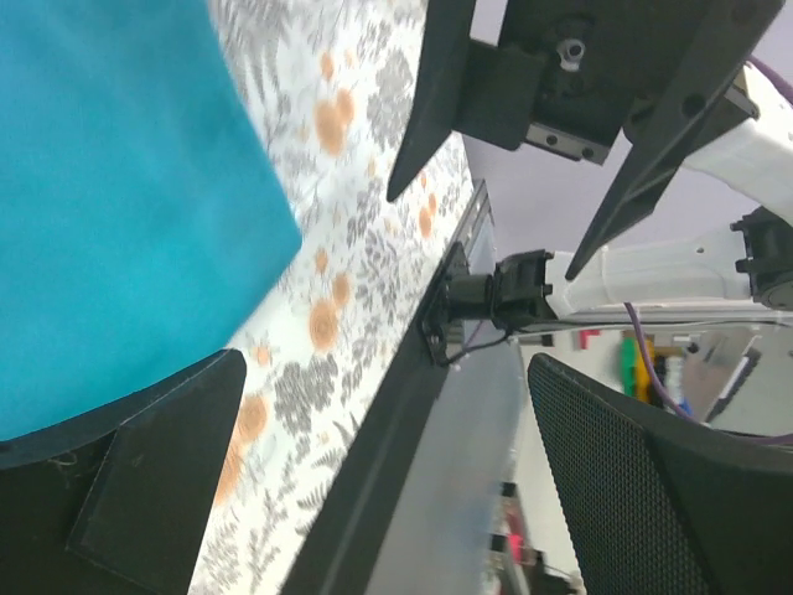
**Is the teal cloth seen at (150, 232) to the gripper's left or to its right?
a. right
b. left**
b. left

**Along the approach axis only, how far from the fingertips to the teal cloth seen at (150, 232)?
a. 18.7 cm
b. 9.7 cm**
b. 9.7 cm

